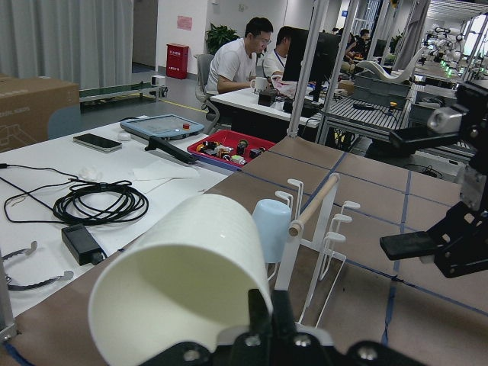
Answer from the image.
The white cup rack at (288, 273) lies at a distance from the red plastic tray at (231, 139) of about 0.981 m.
